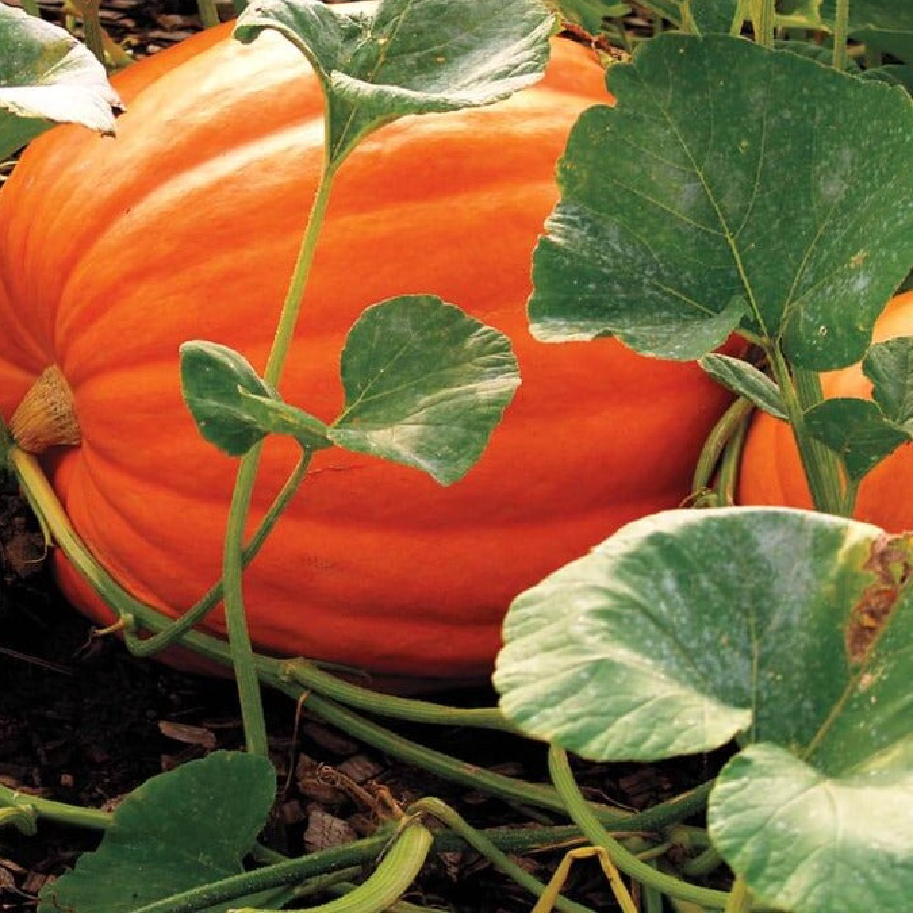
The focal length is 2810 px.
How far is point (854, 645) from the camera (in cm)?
137.2
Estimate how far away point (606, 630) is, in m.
1.331
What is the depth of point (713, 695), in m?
1.338
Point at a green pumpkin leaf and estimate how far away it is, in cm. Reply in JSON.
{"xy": [413, 45], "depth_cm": 166.1}
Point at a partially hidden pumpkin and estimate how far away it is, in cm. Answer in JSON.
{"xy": [227, 283], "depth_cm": 183.0}
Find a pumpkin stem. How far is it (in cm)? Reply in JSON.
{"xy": [46, 414], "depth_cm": 192.5}
